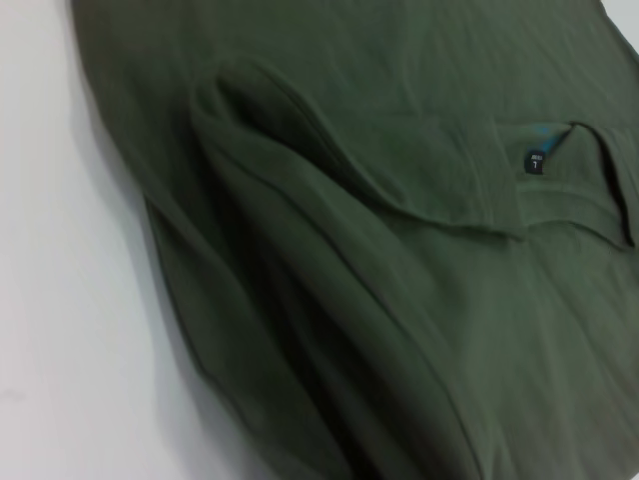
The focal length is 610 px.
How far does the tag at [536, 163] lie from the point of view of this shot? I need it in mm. 352 millimetres
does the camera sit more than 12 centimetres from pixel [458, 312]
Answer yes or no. yes
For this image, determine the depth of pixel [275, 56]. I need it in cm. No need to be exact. 28 centimetres
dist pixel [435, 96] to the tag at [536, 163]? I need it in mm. 71 millimetres
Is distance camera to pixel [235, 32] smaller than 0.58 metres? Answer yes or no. yes
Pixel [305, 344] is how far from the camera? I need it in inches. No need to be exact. 8 inches
